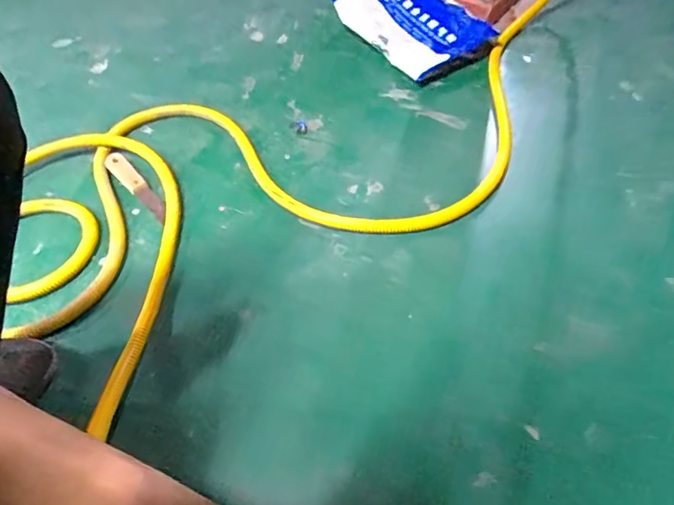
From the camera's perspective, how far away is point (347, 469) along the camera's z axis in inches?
18.96

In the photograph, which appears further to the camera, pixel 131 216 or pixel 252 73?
pixel 252 73

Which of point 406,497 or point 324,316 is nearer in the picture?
point 406,497

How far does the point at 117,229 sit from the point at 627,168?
753 mm

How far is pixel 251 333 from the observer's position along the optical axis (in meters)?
0.579

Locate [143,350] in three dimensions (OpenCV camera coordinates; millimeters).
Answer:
(-225, 114, 560)

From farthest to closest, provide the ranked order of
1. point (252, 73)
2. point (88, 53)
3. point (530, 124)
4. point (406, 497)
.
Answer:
1. point (88, 53)
2. point (252, 73)
3. point (530, 124)
4. point (406, 497)

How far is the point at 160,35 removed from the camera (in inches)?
42.04

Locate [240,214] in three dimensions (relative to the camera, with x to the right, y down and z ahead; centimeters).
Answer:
(-14.0, -5.4, 70.0)

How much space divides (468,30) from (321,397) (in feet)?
2.373

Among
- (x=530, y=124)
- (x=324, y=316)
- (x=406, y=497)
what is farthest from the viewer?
(x=530, y=124)

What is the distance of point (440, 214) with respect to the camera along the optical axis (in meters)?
0.656

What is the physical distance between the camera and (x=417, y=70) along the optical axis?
87.6 cm

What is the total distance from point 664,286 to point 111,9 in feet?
3.817

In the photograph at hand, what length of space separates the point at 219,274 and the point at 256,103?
0.407m

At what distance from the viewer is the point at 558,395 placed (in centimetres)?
50.7

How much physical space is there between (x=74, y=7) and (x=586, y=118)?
105.2 cm

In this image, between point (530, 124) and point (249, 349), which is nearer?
point (249, 349)

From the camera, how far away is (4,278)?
0.416m

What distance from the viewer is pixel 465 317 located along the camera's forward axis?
57.8cm

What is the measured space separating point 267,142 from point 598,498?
0.660m

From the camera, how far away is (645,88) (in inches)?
32.43

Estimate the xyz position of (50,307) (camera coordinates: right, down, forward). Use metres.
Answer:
(-0.367, 0.071, 0.618)
